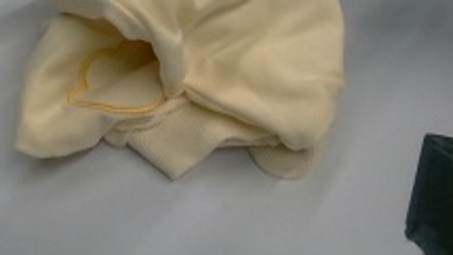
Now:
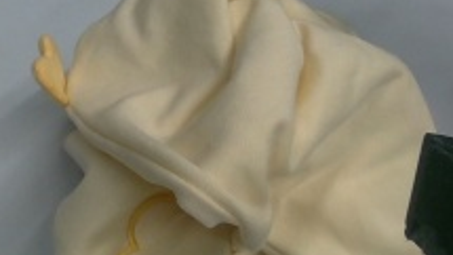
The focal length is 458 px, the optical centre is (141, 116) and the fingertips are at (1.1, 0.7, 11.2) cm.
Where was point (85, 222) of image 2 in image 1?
[44, 58]
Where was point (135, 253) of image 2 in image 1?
[84, 92]
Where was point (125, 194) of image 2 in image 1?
[78, 42]
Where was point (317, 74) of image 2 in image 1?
out of view
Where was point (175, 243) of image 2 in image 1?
[115, 81]
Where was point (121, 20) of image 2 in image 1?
out of view
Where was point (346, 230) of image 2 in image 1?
[256, 79]
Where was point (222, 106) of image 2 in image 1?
out of view
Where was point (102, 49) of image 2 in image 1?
out of view
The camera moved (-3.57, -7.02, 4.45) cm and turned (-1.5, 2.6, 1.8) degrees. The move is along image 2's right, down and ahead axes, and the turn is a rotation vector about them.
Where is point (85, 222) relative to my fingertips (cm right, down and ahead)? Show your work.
Match in image 1: (44, 58)
Lens distortion: small
Corrected for the turn = (44, 58) rotated by (1.5, -2.6, -1.8) degrees = (20, 49)
Parallax in y = 49 - 222 = -173 px
Pixels from centre = 49 - 116 = -67 px
Depth = (focal length * move down - pixels from centre * move ahead) / parallax = (458 * (-7.02) - (-67) * 4.45) / (-173) = (-3215.16 - (-298.15)) / (-173) = -2917.01 / (-173) = 16.9 cm
Right of the camera = (x - centre x) * depth / focal length = (85 - 141) * 16.9 / 458 = -2.1 cm
Down from the camera = (y - centre y) * depth / focal length = (222 - 116) * 16.9 / 458 = 3.9 cm
Offset = (right, down, depth) - fingertips = (-2.1, 3.9, 16.9) - (1.1, 0.7, 11.2) = (-3.2, 3.2, 5.7) cm
Would the fingertips close on that exact spot? no
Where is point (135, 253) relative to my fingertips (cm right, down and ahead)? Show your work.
Match in image 1: (84, 92)
Lens distortion: small
Corrected for the turn = (84, 92) rotated by (1.5, -2.6, -1.8) degrees = (62, 82)
Parallax in y = 82 - 253 = -171 px
Pixels from centre = 82 - 116 = -34 px
Depth = (focal length * move down - pixels from centre * move ahead) / parallax = (458 * (-7.02) - (-34) * 4.45) / (-171) = (-3215.16 - (-151.3)) / (-171) = -3063.86 / (-171) = 17.9 cm
Right of the camera = (x - centre x) * depth / focal length = (135 - 141) * 17.9 / 458 = -0.2 cm
Down from the camera = (y - centre y) * depth / focal length = (253 - 116) * 17.9 / 458 = 5.4 cm
Offset = (right, down, depth) - fingertips = (-0.2, 5.4, 17.9) - (1.1, 0.7, 11.2) = (-1.3, 4.7, 6.7) cm
Would the fingertips close on that exact spot? no
